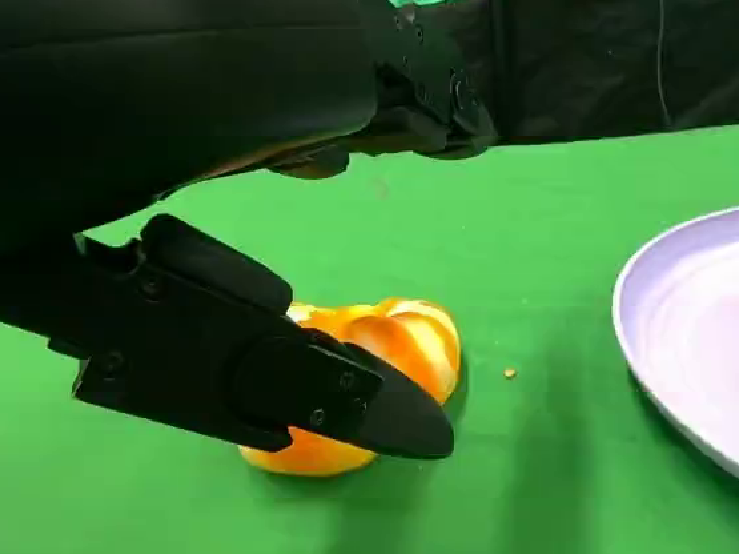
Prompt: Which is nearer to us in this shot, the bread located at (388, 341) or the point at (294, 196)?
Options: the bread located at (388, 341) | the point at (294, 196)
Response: the bread located at (388, 341)

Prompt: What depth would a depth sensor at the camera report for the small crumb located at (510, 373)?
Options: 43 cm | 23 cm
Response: 23 cm

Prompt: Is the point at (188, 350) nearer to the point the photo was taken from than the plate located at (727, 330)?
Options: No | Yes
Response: Yes

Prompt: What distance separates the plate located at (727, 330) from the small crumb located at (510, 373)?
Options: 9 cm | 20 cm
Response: 9 cm

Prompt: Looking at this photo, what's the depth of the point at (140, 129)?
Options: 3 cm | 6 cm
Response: 6 cm

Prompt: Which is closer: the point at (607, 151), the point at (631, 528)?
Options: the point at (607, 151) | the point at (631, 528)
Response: the point at (631, 528)

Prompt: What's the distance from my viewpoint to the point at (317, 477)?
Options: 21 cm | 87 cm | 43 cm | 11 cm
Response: 21 cm

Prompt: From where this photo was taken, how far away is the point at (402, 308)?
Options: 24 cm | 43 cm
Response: 24 cm

